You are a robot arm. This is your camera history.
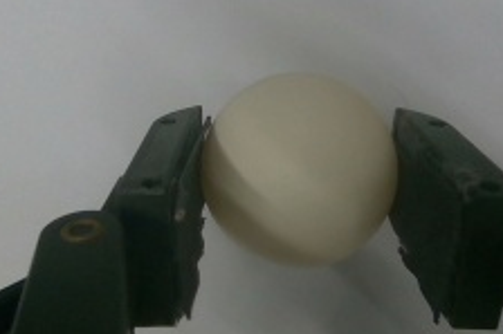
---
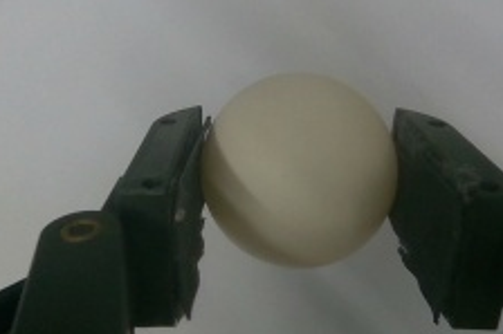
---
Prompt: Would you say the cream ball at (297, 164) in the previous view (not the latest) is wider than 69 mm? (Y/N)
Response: N

